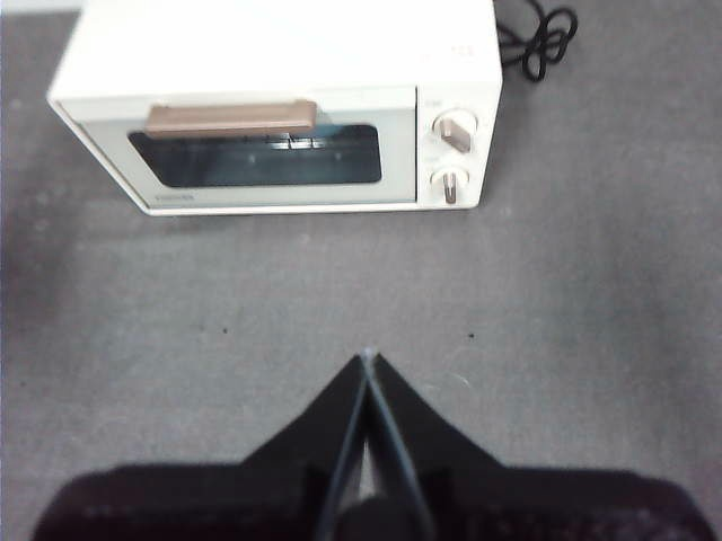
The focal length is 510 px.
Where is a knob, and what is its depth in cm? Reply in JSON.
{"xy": [455, 126], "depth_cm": 41.4}
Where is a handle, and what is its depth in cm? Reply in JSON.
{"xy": [260, 118], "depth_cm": 38.9}
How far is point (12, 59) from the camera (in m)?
0.72
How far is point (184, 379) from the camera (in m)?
0.50
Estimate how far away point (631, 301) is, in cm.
50.8
